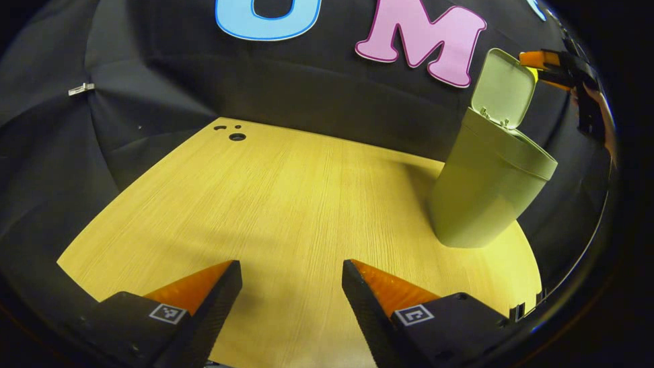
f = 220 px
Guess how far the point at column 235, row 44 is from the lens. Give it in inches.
17.0 in

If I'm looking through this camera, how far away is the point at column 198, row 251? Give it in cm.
29.4 cm

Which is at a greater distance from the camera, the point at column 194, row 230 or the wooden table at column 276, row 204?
the wooden table at column 276, row 204

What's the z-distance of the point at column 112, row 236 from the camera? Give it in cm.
23.8 cm

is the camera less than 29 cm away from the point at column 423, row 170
no

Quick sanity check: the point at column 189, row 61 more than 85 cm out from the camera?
no

